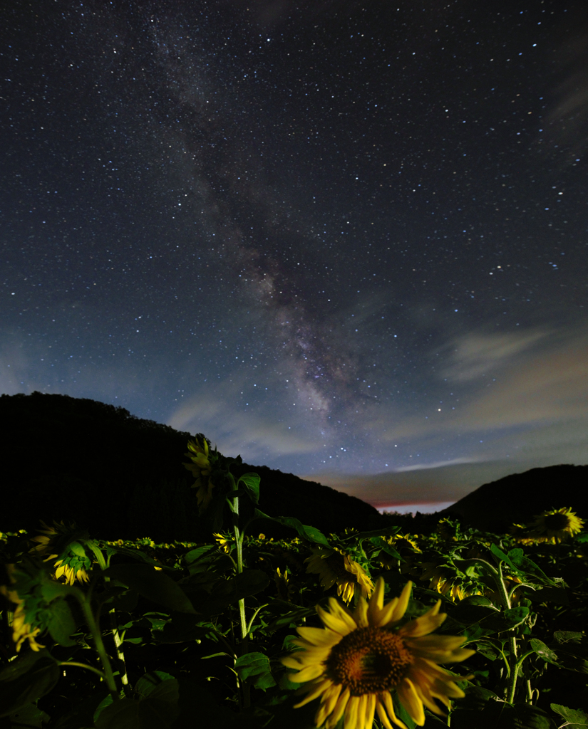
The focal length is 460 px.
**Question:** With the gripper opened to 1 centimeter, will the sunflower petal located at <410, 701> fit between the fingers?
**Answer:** No

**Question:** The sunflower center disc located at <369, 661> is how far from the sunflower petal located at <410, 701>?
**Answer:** I'd say 6.1 centimeters.

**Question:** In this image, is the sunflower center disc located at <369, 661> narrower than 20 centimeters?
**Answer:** Yes

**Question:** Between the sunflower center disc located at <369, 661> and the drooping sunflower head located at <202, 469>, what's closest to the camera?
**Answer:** the sunflower center disc

